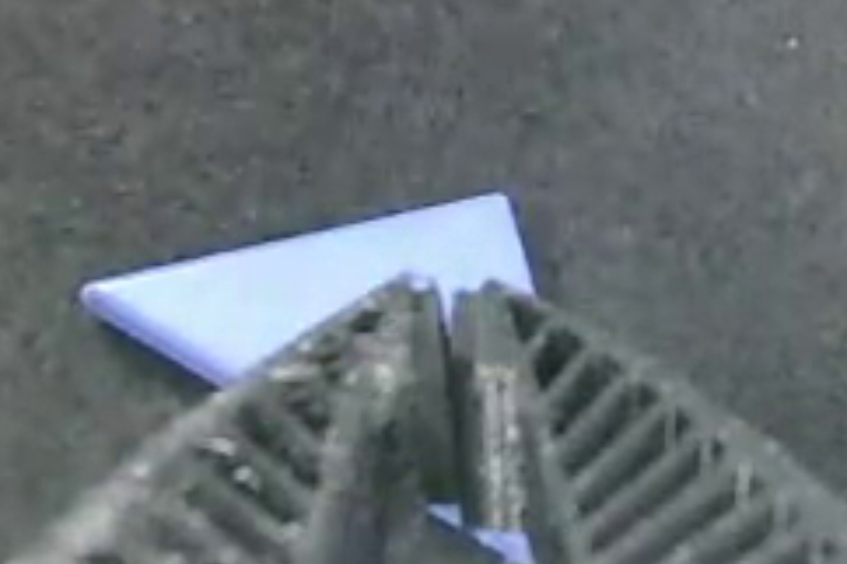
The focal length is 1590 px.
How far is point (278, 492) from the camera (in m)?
0.108
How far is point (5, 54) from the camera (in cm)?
18.6
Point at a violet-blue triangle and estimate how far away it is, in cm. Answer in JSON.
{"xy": [306, 278], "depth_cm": 17.5}
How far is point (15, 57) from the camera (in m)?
0.186
